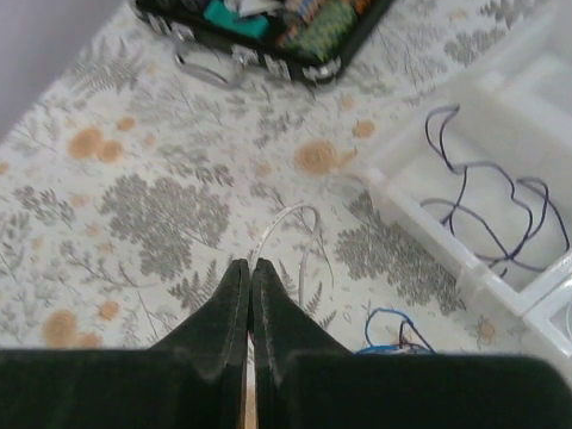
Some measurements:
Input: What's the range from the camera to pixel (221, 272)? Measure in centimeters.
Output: About 43.5 cm
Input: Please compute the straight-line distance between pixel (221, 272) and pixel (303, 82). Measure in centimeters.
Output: About 21.7 cm
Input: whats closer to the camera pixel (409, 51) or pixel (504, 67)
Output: Pixel (504, 67)
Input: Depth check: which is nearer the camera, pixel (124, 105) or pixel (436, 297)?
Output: Pixel (436, 297)
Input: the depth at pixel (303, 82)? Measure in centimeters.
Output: About 49.5 cm
